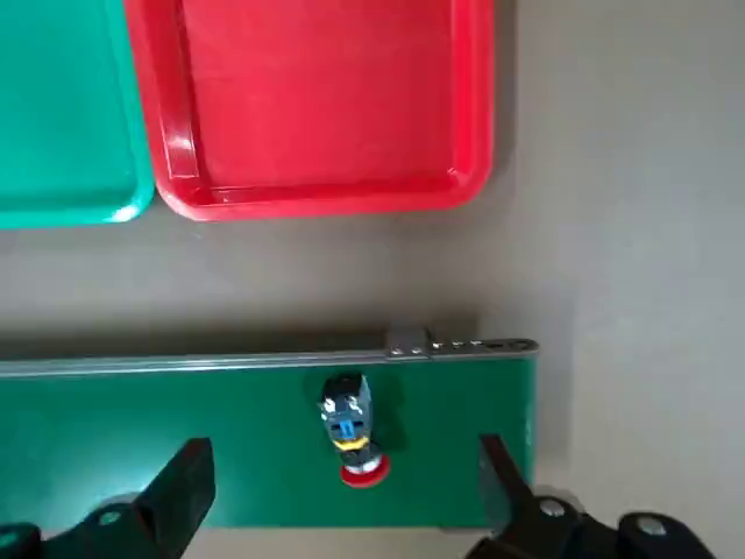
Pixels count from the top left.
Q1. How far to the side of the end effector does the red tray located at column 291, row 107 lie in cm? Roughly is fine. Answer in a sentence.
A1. The lateral shift required before the jaws line up with the red tray is 6 centimeters to the left.

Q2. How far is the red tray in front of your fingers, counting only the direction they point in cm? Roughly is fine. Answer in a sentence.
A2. Depth-wise, along the approach, the red tray lies in front of the fingers by 23 centimeters.

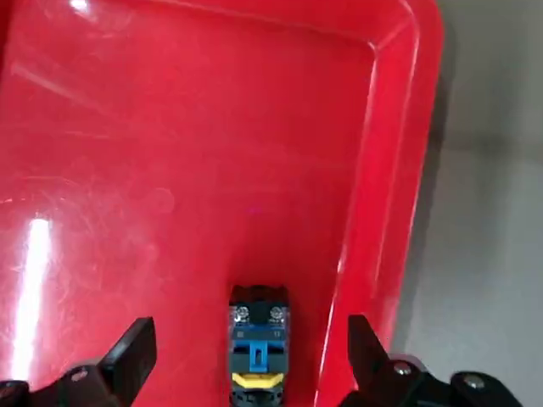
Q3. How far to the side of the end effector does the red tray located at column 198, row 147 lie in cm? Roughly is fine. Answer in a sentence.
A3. The lateral shift required before the jaws line up with the red tray is 3 centimeters to the left.

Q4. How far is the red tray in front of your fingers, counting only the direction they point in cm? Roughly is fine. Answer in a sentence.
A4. Depth-wise, along the approach, the red tray lies in front of the fingers by 4 centimeters.

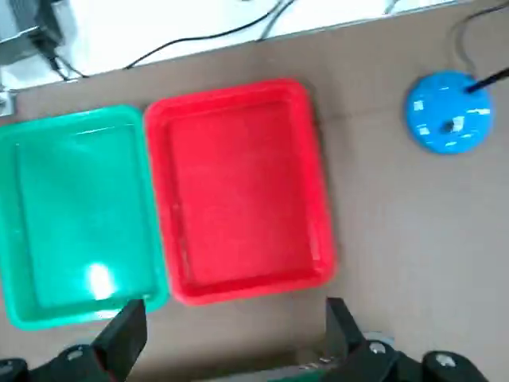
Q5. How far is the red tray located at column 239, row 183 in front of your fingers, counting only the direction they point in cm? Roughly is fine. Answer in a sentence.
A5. Depth-wise, along the approach, the red tray lies in front of the fingers by 36 centimeters.

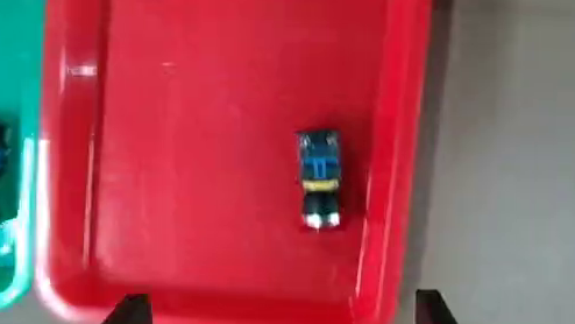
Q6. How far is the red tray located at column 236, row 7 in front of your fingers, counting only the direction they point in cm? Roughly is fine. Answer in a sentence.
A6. Depth-wise, along the approach, the red tray lies in front of the fingers by 20 centimeters.

